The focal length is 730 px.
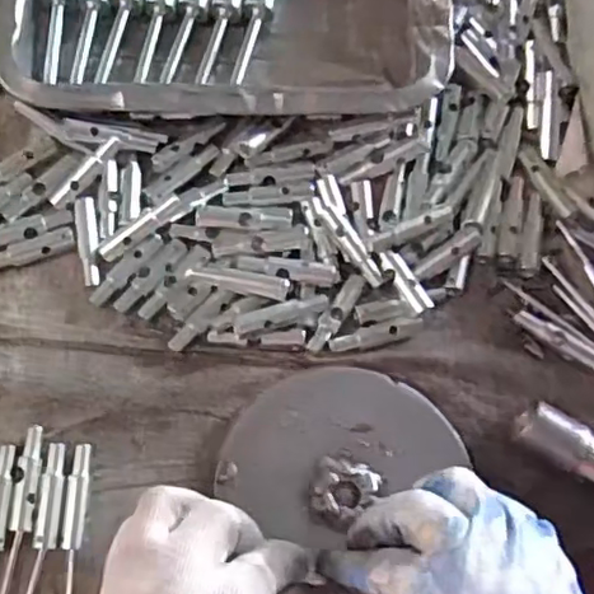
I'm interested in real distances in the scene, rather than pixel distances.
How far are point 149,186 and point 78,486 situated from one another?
0.168 meters

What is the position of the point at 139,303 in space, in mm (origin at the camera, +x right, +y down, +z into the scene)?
(-85, 4, 384)

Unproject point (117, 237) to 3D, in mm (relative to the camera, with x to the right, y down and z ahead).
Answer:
(-97, -32, 386)

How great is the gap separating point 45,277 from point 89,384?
0.067 metres

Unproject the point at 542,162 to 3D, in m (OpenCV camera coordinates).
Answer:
(0.137, -0.076, 0.441)

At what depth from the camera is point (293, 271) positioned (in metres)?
0.387

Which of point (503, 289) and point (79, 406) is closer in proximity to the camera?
point (79, 406)

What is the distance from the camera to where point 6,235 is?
1.253 feet

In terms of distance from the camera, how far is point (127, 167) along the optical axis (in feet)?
1.344

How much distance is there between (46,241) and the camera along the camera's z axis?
1.262 feet

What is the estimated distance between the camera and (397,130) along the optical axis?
44.0cm

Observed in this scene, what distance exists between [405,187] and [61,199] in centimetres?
19.3

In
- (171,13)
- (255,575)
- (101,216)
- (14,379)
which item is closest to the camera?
(255,575)

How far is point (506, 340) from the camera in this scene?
411 millimetres

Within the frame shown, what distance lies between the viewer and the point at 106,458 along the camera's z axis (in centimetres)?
36.0

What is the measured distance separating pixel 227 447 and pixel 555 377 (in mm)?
182

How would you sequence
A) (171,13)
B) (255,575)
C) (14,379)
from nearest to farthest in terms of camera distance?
(255,575)
(14,379)
(171,13)

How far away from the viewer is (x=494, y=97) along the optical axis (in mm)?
448

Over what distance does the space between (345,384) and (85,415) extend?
133 mm

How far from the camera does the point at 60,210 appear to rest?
0.393 metres

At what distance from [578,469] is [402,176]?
7.10 inches

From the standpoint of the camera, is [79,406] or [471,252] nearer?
[79,406]

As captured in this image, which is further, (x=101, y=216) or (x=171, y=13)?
(x=171, y=13)
